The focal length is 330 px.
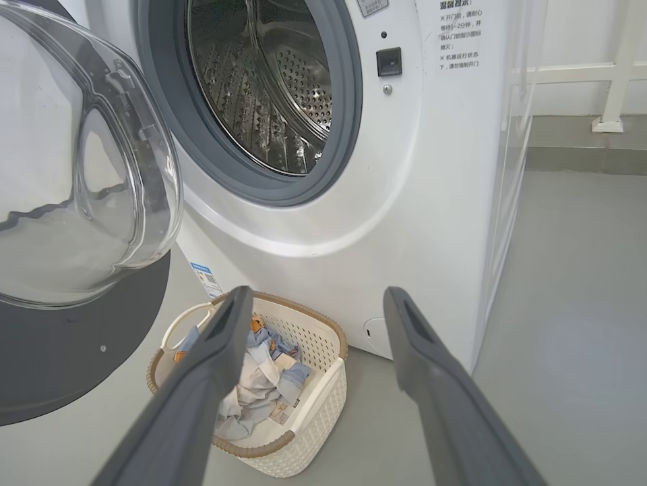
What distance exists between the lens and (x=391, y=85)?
297 millimetres

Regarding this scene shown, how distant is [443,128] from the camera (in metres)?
0.280

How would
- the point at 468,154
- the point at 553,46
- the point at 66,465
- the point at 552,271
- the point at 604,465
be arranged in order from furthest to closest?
the point at 553,46, the point at 552,271, the point at 66,465, the point at 604,465, the point at 468,154

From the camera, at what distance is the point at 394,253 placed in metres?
0.392

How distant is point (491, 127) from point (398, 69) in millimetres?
92

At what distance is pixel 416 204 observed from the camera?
1.109 ft

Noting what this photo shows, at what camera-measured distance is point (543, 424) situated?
1.455 ft

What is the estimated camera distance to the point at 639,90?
866 millimetres

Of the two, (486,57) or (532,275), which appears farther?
(532,275)

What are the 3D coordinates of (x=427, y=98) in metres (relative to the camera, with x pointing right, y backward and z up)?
(0.085, -0.273, 0.118)

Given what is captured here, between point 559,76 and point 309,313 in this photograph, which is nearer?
point 309,313

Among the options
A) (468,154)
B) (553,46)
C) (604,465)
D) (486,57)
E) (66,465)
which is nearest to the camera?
(486,57)

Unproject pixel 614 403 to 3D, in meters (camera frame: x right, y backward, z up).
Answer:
(0.394, -0.447, -0.217)

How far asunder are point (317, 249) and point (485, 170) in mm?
248

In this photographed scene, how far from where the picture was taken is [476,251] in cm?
33.6

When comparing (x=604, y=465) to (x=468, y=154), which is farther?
(x=604, y=465)

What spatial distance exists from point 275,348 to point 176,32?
49.5 centimetres

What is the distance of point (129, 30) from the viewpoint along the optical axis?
1.331ft

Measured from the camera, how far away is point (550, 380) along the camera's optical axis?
1.603ft

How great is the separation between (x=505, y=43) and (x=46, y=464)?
33.10 inches

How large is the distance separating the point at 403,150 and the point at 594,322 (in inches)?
18.99

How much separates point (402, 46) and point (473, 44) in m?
0.061

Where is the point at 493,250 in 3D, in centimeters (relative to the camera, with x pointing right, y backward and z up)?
(18.1, -35.9, -0.9)
